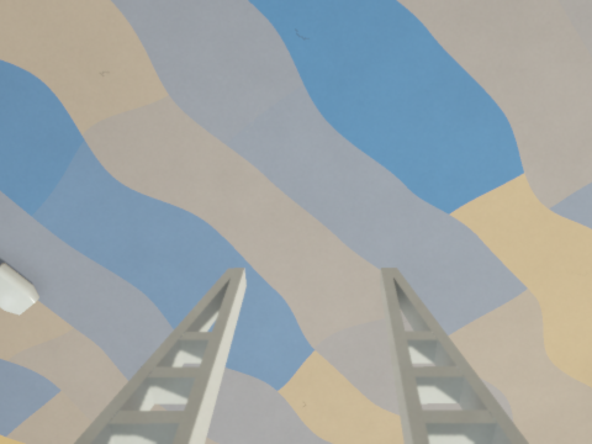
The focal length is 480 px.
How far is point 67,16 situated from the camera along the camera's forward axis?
185 mm

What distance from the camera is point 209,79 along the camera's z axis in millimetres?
192

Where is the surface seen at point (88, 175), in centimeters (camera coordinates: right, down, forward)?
(-8.9, -2.0, 21.4)

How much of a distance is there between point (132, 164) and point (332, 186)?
0.086 metres

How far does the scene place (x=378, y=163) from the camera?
0.203 meters

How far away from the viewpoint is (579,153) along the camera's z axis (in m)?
0.195

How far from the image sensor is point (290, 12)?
0.587 feet

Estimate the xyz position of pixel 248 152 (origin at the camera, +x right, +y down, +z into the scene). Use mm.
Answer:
(-20, -29, 204)

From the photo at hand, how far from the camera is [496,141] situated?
195 mm

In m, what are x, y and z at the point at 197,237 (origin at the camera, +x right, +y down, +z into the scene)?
(-0.045, 0.007, 0.224)

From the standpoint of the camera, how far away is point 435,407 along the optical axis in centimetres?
26.4

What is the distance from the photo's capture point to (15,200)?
22.1 centimetres

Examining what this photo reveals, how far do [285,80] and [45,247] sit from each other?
0.449ft

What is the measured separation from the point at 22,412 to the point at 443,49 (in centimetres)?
29.0

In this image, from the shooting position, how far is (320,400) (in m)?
0.266

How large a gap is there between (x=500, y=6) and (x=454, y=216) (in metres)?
0.086
